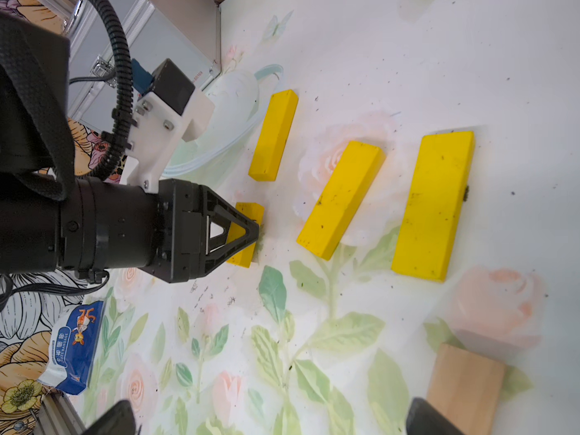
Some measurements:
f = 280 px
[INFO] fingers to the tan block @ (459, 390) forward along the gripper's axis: 4 centimeters.
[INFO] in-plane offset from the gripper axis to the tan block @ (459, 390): Right by 10 centimeters / down by 4 centimeters.
